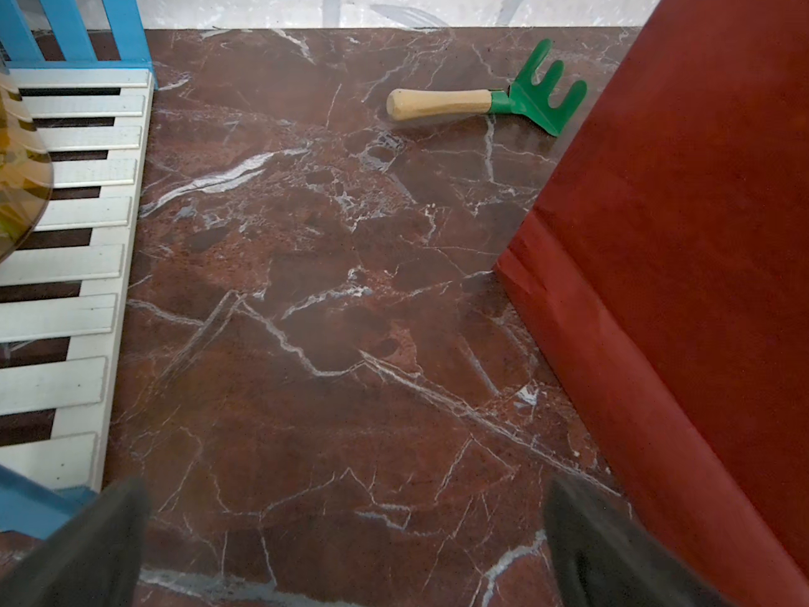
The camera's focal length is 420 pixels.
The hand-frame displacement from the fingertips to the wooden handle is 4.8 cm right, 4.4 cm up and 27.4 cm forward.
